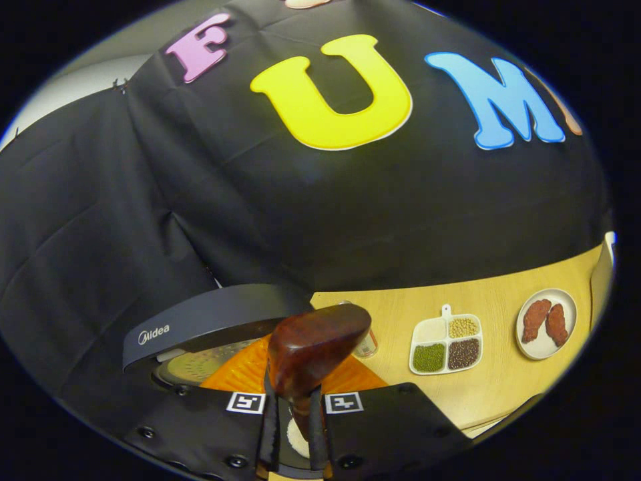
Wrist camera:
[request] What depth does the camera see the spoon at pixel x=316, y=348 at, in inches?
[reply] approximately 2.5 inches
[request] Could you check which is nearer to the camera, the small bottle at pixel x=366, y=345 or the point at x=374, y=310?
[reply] the small bottle at pixel x=366, y=345
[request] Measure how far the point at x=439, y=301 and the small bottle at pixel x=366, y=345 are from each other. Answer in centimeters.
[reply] approximately 25.4 centimeters
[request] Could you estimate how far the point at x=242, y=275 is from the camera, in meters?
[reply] approximately 0.872 meters
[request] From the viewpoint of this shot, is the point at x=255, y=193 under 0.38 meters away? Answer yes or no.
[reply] no
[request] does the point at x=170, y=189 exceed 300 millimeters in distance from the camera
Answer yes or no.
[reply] yes
